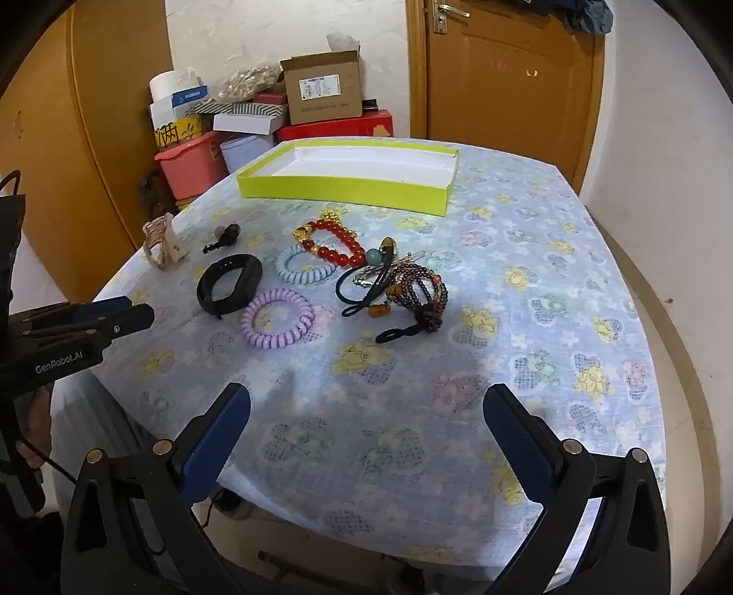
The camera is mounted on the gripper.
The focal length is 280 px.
Determine the distance from the lime-green tray at x=348, y=186 to the table at x=527, y=321. -> The estimated distance from the table at x=527, y=321 to the lime-green tray at x=348, y=186 is 0.220 m.
Looking at this photo, what's the depth of the point at x=188, y=430? -> The range from the camera to the point at x=188, y=430 is 0.069 m.
From where this photo was taken, how far away is the point at x=123, y=289? -> From the lens, the point at x=123, y=289 is about 0.240 m away.
Which has the larger depth value, the lime-green tray at x=348, y=186 or the point at x=277, y=302? -> Comparing how far the lime-green tray at x=348, y=186 and the point at x=277, y=302 are from the camera, the farther is the lime-green tray at x=348, y=186.
what is distance of the point at x=362, y=361 to the camera -> From where the picture was taken, the point at x=362, y=361 is about 0.169 m away.
How far is it from the point at x=362, y=361 over to the point at x=562, y=221? -> The segment joining the point at x=362, y=361 and the point at x=562, y=221 has a length of 0.296 m.
